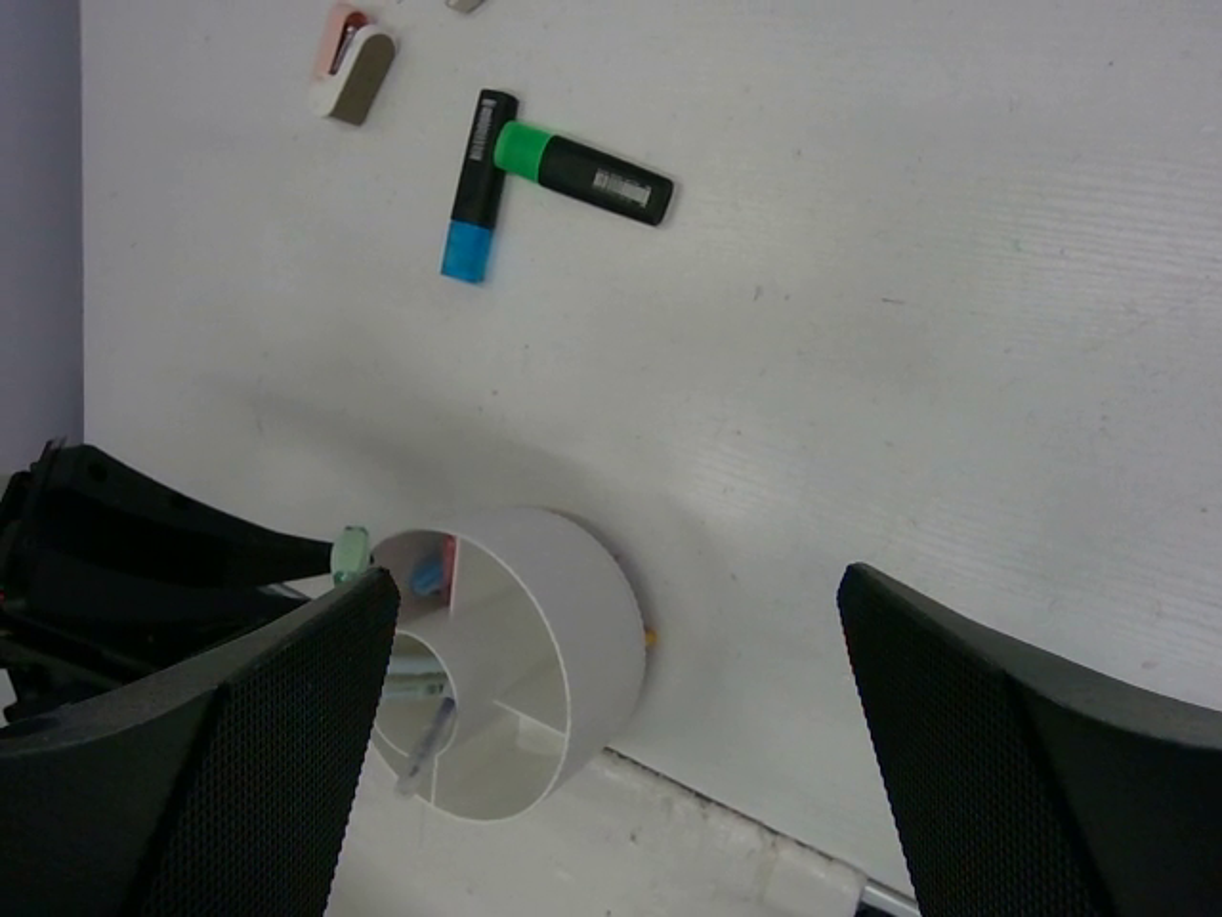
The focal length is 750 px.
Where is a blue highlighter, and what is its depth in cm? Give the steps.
Position in the image: (482, 182)
Edges: (461, 279), (498, 91)
Span in the image = √((498 − 461)² + (279 − 91)²) = 192 px
Actual span ≈ 10.3 cm
Distance = focal length × actual span ÷ span in the image = 750 × 10.3 ÷ 192 = 40.2 cm
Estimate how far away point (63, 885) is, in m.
0.063
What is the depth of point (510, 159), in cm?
40.7
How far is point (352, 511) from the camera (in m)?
0.527
